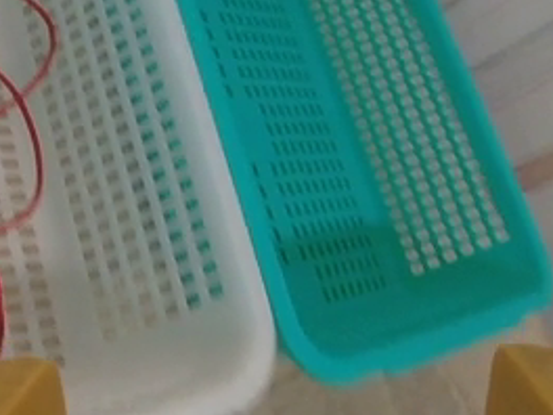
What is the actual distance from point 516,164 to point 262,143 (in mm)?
340

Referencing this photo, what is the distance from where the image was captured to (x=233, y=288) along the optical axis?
379 millimetres

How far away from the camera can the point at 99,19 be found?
1.400ft

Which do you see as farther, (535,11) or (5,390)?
(535,11)

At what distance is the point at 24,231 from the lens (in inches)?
16.64

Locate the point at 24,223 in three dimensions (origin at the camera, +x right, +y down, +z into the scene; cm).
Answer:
(-13.0, 0.8, 42.5)

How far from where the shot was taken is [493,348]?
2.199 feet

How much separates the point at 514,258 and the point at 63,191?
0.31 meters

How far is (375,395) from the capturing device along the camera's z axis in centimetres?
56.2

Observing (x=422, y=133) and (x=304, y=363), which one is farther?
(x=422, y=133)

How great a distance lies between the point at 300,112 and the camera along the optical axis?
613 mm

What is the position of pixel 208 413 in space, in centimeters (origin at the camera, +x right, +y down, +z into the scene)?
(-2.7, 8.1, 34.0)

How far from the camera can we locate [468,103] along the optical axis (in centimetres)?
58.6

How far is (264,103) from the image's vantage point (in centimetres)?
59.1

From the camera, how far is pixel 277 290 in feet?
1.28

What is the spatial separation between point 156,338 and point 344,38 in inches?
13.05

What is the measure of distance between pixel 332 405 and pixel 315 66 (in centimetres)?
26.0

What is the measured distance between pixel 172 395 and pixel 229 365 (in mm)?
30

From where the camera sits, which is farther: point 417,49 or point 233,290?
point 417,49

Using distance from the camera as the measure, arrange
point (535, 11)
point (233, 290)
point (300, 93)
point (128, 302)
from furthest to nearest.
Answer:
1. point (535, 11)
2. point (300, 93)
3. point (128, 302)
4. point (233, 290)

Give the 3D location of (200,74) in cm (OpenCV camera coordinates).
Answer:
(-3.8, -6.7, 40.4)

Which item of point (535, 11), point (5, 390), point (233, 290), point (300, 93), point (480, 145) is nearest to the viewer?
point (5, 390)

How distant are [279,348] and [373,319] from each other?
0.17 metres
